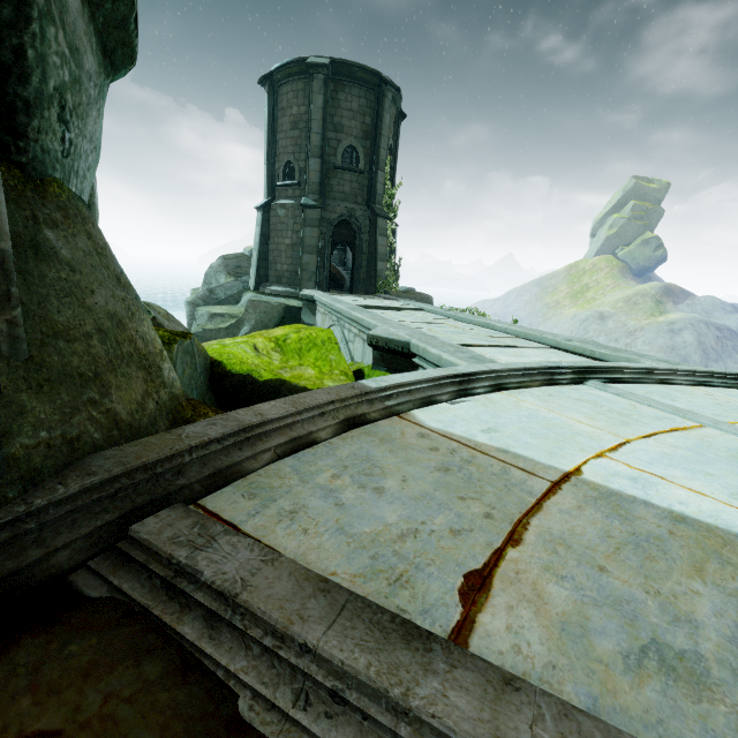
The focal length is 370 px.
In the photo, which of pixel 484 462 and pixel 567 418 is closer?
pixel 484 462

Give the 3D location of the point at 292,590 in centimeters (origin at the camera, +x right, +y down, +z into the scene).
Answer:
(-26, 75, 125)

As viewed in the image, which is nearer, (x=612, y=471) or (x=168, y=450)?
(x=168, y=450)

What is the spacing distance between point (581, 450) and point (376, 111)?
1909 centimetres

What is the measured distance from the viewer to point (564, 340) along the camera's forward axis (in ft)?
24.1

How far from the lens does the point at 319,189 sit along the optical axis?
55.6 ft

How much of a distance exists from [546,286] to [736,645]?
239 feet

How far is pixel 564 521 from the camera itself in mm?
1819

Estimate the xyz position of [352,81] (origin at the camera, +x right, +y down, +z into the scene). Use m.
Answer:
(-0.74, -12.76, 16.36)

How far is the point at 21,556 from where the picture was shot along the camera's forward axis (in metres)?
1.25

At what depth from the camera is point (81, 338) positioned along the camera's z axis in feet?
6.17

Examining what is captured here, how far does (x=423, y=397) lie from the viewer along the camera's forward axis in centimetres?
331

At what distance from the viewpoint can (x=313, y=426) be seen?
2488 millimetres

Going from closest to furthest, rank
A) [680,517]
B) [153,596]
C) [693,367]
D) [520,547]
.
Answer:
[153,596] < [520,547] < [680,517] < [693,367]

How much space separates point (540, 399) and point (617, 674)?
9.59ft

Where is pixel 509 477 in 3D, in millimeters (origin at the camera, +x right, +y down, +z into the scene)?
(831, 646, 2188)

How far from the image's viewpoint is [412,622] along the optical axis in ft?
3.86

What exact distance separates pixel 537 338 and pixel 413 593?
25.2 ft

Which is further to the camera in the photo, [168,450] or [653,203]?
[653,203]

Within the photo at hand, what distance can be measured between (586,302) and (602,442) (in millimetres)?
60677

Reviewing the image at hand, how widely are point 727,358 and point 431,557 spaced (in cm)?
4933

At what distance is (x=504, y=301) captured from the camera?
71188mm

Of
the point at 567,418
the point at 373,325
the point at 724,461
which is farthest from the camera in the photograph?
the point at 373,325
